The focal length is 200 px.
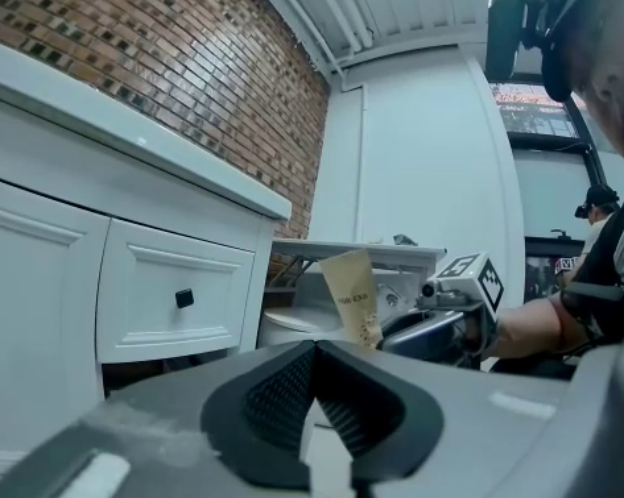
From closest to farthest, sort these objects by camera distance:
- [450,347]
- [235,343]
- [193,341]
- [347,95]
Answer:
[450,347] → [193,341] → [235,343] → [347,95]

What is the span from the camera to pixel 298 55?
1130 mm

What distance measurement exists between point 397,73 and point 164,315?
2141 millimetres

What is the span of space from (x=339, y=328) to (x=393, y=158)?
1.12m

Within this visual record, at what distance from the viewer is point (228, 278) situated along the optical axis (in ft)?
1.28

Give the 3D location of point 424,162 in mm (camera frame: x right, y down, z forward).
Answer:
(716, -538, 1104)

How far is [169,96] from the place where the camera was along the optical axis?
542mm

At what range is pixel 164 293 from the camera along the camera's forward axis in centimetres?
28.1

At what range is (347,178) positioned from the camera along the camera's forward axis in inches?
52.56

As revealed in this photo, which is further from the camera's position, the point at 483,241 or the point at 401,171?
the point at 401,171

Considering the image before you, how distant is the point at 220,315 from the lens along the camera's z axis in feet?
1.24

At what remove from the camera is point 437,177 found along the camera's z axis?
105.7 centimetres

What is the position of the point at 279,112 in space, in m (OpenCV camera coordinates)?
(-0.197, -0.832, 1.046)

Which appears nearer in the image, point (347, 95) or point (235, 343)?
point (235, 343)

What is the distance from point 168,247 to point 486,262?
17.90 inches

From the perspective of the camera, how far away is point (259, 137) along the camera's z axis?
0.95m

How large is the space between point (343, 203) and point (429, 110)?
948 mm

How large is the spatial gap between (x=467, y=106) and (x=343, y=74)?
3.756ft

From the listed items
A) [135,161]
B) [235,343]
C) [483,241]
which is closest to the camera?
[135,161]

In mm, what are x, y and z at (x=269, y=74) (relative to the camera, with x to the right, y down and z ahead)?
(-249, -1055, 935)

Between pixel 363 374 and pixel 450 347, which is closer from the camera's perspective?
pixel 363 374

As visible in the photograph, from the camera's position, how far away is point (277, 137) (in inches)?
41.95

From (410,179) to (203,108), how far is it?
3.913ft
